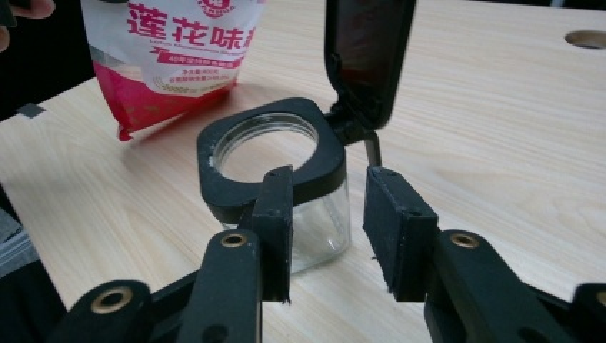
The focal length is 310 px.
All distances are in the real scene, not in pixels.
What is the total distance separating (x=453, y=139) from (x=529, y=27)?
24.3cm

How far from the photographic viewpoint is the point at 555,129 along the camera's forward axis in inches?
10.01

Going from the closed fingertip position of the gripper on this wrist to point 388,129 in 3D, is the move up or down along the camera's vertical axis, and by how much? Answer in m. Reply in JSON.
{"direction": "up", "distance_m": 0.045}

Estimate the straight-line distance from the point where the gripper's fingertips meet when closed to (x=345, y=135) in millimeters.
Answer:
58

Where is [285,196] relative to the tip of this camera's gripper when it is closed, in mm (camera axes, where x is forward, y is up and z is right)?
(-30, 0, -13)

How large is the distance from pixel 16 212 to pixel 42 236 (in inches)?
2.15

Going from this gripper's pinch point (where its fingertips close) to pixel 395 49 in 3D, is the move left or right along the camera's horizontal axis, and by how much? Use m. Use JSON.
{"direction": "right", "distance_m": 0.024}

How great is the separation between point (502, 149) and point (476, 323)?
24.2cm

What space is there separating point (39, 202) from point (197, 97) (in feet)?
0.581

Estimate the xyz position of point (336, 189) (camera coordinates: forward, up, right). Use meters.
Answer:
(0.150, -0.009, 0.016)

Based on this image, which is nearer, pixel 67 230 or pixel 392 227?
pixel 392 227

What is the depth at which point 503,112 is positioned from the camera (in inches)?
10.96

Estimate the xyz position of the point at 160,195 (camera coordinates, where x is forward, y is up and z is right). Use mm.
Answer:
(270, -21, -123)

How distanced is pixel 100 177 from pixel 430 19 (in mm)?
461

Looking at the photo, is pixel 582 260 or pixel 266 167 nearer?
pixel 582 260

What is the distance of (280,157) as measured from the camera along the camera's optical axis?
0.279m

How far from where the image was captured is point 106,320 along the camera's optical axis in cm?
5.2

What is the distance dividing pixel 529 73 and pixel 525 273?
0.233 m

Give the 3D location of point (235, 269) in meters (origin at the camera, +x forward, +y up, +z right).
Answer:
(0.061, -0.019, -0.013)

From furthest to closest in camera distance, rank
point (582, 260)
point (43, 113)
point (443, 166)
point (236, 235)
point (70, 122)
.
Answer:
1. point (43, 113)
2. point (70, 122)
3. point (443, 166)
4. point (582, 260)
5. point (236, 235)

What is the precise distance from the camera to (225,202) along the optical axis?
0.139 m

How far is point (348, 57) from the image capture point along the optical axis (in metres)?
0.155

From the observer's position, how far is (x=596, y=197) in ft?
0.674

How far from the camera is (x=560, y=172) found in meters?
0.224

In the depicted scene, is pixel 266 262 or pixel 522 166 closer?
pixel 266 262

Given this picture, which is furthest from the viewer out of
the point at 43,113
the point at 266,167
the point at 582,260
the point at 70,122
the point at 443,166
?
the point at 43,113

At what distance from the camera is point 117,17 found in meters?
0.224
